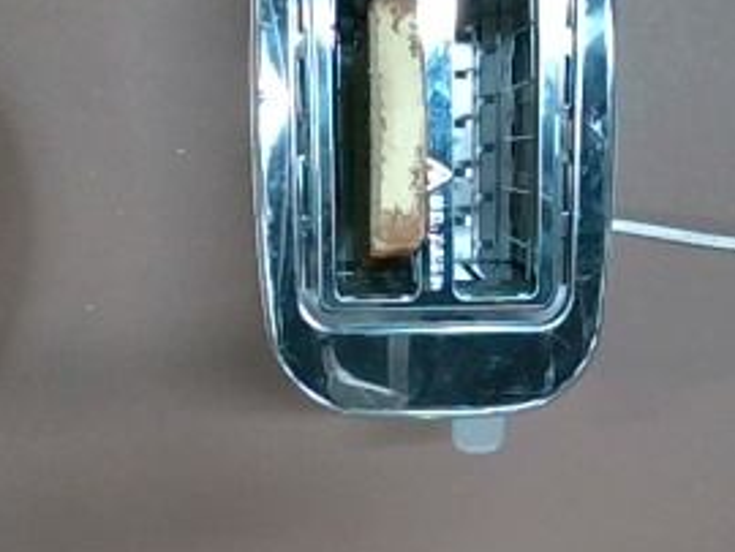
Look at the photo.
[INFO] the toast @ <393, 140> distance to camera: 44.7 cm
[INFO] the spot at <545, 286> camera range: 46.9 cm
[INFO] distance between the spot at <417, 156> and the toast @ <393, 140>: 1.3 cm
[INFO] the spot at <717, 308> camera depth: 64.6 cm
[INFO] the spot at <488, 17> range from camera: 53.5 cm
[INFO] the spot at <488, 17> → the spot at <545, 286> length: 15.0 cm
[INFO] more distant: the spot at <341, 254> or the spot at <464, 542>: the spot at <464, 542>
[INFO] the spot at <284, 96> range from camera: 45.6 cm
